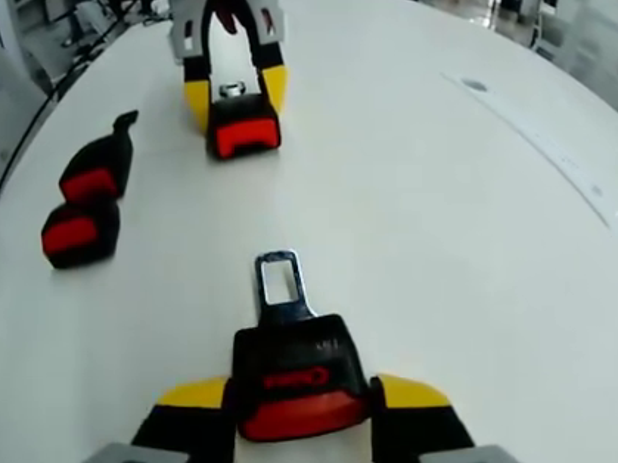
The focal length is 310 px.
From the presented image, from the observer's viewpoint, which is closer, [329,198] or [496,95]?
[329,198]

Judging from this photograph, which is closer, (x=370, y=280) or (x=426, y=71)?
(x=370, y=280)

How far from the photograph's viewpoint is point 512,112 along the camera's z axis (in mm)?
307

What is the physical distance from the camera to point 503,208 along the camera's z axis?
195mm

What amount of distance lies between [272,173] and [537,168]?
0.24 metres

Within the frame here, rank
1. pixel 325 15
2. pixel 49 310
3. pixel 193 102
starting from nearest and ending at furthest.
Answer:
pixel 49 310 < pixel 193 102 < pixel 325 15

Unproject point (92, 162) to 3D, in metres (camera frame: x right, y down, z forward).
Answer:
(-0.154, -0.051, 0.180)

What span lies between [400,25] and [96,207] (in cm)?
71.3

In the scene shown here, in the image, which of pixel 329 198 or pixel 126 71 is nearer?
pixel 329 198

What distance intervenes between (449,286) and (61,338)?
0.725ft

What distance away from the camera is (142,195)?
20.1 cm

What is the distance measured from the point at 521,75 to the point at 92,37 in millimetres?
2658

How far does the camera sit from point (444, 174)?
216 millimetres

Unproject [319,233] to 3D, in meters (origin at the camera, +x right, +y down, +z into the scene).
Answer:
(0.006, 0.001, 0.179)

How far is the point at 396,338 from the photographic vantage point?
13.8 centimetres

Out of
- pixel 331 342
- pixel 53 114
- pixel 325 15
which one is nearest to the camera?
pixel 331 342

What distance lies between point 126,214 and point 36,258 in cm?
8.4

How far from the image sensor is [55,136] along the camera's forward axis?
0.929ft

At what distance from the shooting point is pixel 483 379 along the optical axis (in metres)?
0.12

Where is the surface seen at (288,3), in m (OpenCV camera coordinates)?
(-0.053, -0.705, 0.773)

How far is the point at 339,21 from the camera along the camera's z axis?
0.57 meters

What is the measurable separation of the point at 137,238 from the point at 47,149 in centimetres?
24.1

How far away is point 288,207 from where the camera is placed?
19.2 cm
